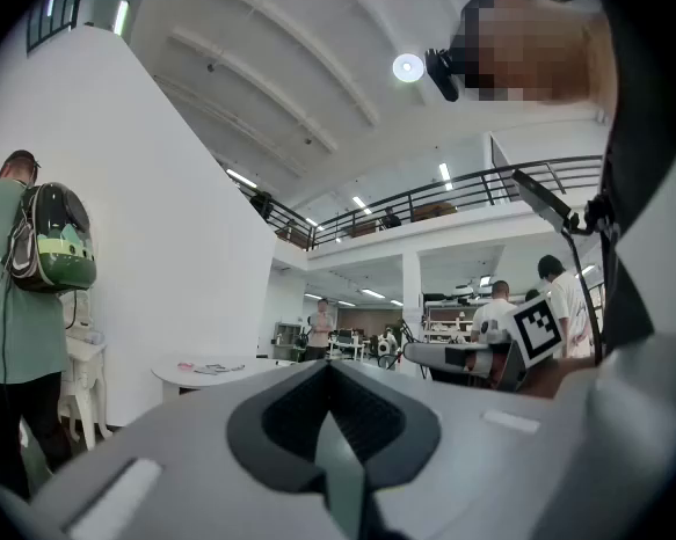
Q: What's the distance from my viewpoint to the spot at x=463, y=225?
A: Estimated at 2.255 m.
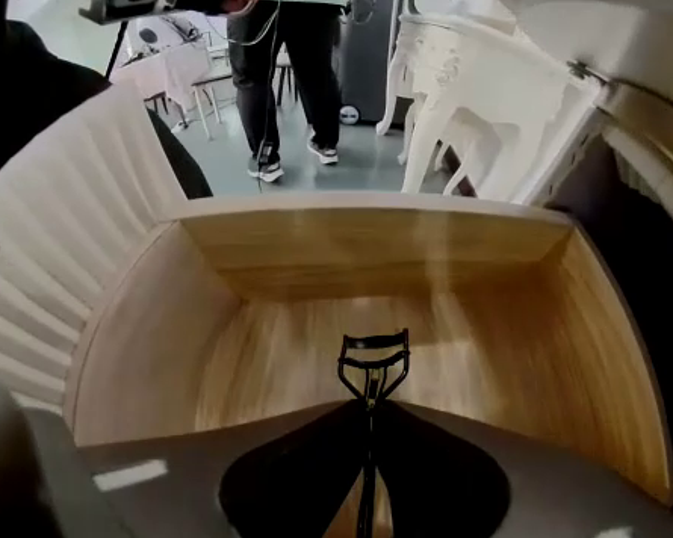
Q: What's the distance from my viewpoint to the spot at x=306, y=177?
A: Estimated at 1.252 m.
